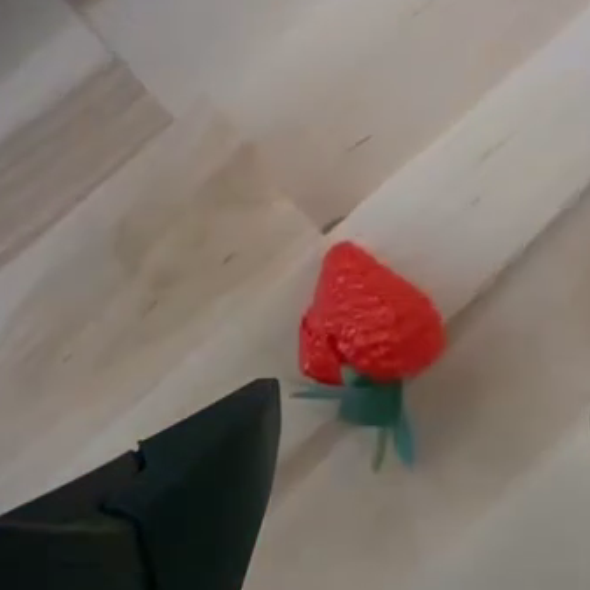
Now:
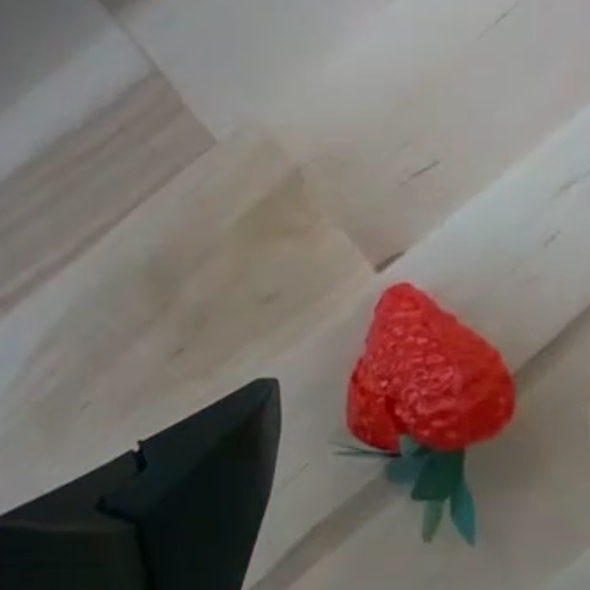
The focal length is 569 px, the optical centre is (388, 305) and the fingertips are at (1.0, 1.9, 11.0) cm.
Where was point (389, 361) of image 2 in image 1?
[332, 304]
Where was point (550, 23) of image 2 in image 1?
[466, 12]
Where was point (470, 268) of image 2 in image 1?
[405, 227]
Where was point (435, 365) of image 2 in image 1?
[371, 305]
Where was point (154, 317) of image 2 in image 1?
[126, 278]
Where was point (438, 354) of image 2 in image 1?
[374, 296]
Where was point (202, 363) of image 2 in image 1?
[172, 316]
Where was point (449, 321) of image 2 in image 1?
[384, 270]
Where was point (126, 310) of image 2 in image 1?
[99, 273]
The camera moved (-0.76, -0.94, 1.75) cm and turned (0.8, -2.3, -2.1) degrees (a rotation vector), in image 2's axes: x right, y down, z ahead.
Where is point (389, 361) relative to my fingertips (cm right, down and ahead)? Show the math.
Same point in image 1: (332, 304)
Lens distortion: small
Without the rotation = (332, 304) rotated by (-0.8, 2.3, 2.1) degrees = (355, 310)
Shift in y = 310 − 361 = -51 px
Pixels from centre = 310 − 305 = 5 px
Depth = (focal length × move down − pixels from centre × move ahead) ÷ shift = (569 × (-0.94) − 5 × 1.75) ÷ (-51) = (-534.86 − 8.75) ÷ (-51) = -543.61 ÷ (-51) = 10.7 cm
Right of the camera = (x − centre x) × depth ÷ focal length = (389 − 388) × 10.7 ÷ 569 = 0.0 cm
Down from the camera = (y − centre y) × depth ÷ focal length = (361 − 305) × 10.7 ÷ 569 = 1.1 cm
Offset = (right, down, depth) − fingertips = (0.0, 1.1, 10.7) − (1.0, 1.9, 11.0) = (-1.0, -0.8, -0.3) cm
Between the fingers? yes
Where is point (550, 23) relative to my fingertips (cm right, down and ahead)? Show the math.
Same point in image 1: (466, 12)
Lens distortion: small
Without the rotation = (466, 12) rotated by (-0.8, 2.3, 2.1) degrees = (499, 24)
Shift in x = 499 − 550 = -51 px
Pixels from centre = 499 − 388 = 111 px
Depth = (focal length × move right − pixels from centre × move ahead) ÷ shift = (569 × (-0.76) − 111 × 1.75) ÷ (-51) = (-432.44 − 194.25) ÷ (-51) = -626.69 ÷ (-51) = 12.3 cm
Right of the camera = (x − centre x) × depth ÷ focal length = (550 − 388) × 12.3 ÷ 569 = 3.5 cm
Down from the camera = (y − centre y) × depth ÷ focal length = (23 − 305) × 12.3 ÷ 569 = -6.1 cm
Offset = (right, down, depth) − fingertips = (3.5, -6.1, 12.3) − (1.0, 1.9, 11.0) = (2.5, -8.0, 1.3) cm
Between the fingers? no
